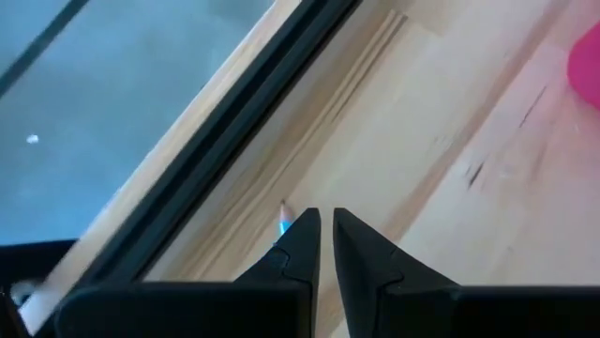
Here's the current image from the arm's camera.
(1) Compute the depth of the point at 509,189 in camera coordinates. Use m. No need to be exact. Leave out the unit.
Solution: 0.15
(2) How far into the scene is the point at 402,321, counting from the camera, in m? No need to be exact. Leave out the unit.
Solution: 0.05
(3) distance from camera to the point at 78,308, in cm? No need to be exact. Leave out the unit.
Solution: 3
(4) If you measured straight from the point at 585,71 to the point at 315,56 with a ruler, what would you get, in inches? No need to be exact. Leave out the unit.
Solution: 6
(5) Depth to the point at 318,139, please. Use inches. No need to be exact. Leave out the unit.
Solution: 7
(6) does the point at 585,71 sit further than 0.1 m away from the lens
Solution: Yes
